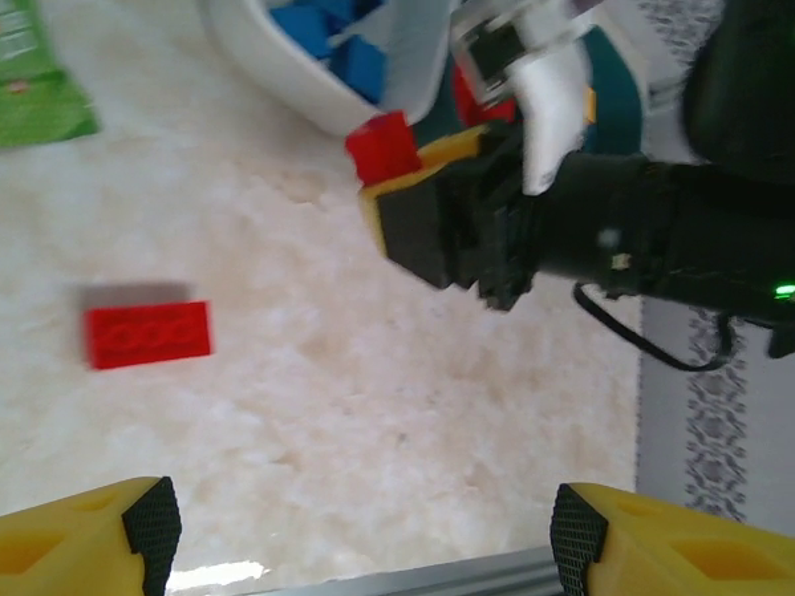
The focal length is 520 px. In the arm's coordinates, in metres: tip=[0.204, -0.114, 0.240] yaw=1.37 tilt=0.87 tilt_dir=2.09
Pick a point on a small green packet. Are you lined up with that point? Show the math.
Small green packet: at (12, 97)
Where the gripper would land if it went straight down: (65, 405)
Gap right in the image ≈ -0.033 m
Gap up in the image ≈ 0.151 m
Image right, in the arm's axes = (cos(yaw), sin(yaw)) = (cos(1.37), sin(1.37)) = (0.199, 0.980)
Image up, in the arm's axes = (-sin(yaw), cos(yaw)) = (-0.980, 0.199)
Move = gap right × image right + gap up × image up = -0.033 × (0.199, 0.980) + 0.151 × (-0.980, 0.199) = (-0.155, -0.002) m
Target = tip + move = (0.204, -0.114) + (-0.155, -0.002) = (0.049, -0.116) m
Length of the move = √((-0.155)² + (-0.002)²) = 0.155 m
Lined up (within 0.02 m)? 0.155 ≥ 0.02, so no
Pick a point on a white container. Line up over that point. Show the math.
White container: at (410, 28)
Where the gripper would land if it went straight down: (65, 405)
Gap right in the image ≈ 0.226 m
Gap up in the image ≈ 0.288 m
Image right, in the arm's axes = (cos(yaw), sin(yaw)) = (cos(1.37), sin(1.37)) = (0.199, 0.980)
Image up, in the arm's axes = (-sin(yaw), cos(yaw)) = (-0.980, 0.199)
Move = gap right × image right + gap up × image up = 0.226 × (0.199, 0.980) + 0.288 × (-0.980, 0.199) = (-0.237, 0.279) m
Target = tip + move = (0.204, -0.114) + (-0.237, 0.279) = (-0.033, 0.165) m
Length of the move = √((-0.237)² + 0.279²) = 0.366 m
Already lined up (within 0.02 m)? 0.366 ≥ 0.02, so no
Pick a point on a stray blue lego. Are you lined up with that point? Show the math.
Stray blue lego: at (357, 64)
Where the gripper would land if it went straight down: (65, 405)
Gap right in the image ≈ 0.166 m
Gap up in the image ≈ 0.232 m
Image right, in the arm's axes = (cos(yaw), sin(yaw)) = (cos(1.37), sin(1.37)) = (0.199, 0.980)
Image up, in the arm's axes = (-sin(yaw), cos(yaw)) = (-0.980, 0.199)
Move = gap right × image right + gap up × image up = 0.166 × (0.199, 0.980) + 0.232 × (-0.980, 0.199) = (-0.194, 0.209) m
Target = tip + move = (0.204, -0.114) + (-0.194, 0.209) = (0.010, 0.095) m
Length of the move = √((-0.194)² + 0.209²) = 0.285 m
Lined up (within 0.02 m)? 0.285 ≥ 0.02, so no
